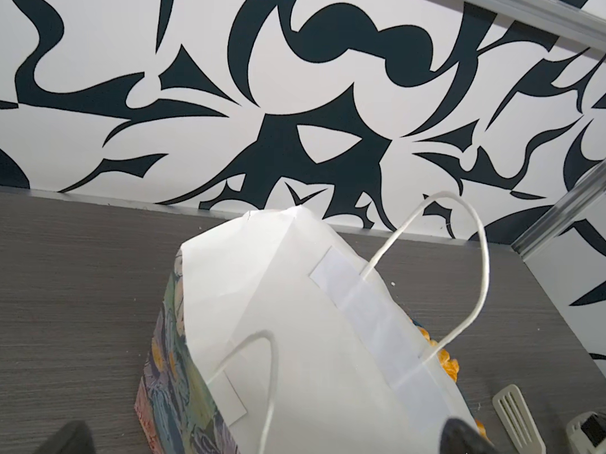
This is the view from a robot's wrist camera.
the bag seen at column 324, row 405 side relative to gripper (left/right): right
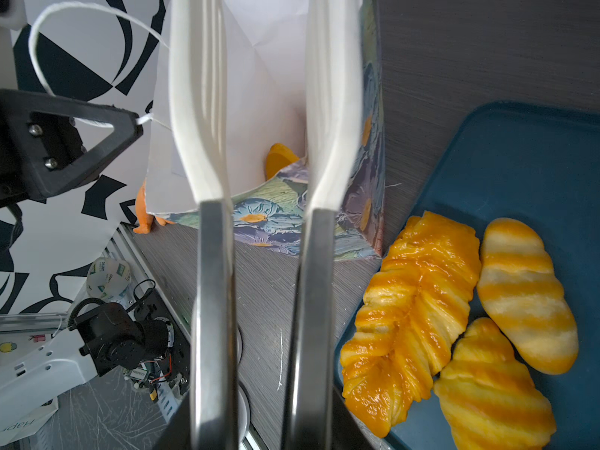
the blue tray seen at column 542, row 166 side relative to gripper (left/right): right
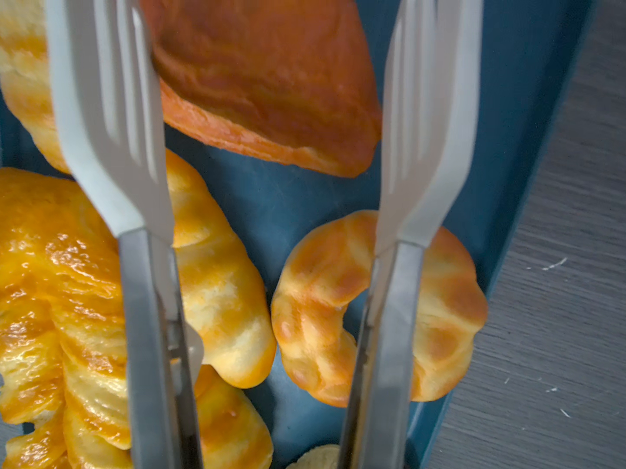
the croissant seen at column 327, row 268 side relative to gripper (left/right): right
